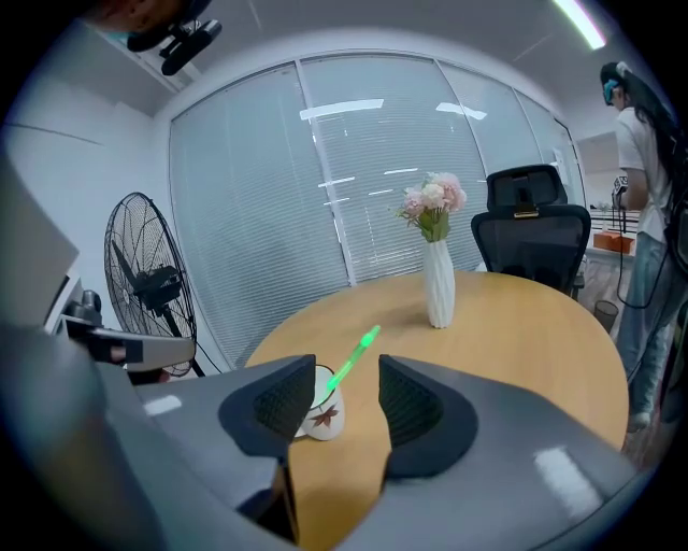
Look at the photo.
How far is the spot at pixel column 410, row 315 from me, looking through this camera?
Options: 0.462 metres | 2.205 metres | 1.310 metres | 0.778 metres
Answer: 0.462 metres
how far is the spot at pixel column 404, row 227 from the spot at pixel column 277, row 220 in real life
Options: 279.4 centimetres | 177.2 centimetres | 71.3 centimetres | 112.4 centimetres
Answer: 71.3 centimetres
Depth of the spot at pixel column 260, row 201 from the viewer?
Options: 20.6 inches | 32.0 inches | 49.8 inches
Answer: 32.0 inches
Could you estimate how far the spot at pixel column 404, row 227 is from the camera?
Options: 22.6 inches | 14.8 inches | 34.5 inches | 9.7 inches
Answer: 34.5 inches
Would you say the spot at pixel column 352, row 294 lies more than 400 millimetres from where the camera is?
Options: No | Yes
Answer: Yes
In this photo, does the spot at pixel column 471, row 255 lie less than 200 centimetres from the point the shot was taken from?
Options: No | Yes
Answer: Yes
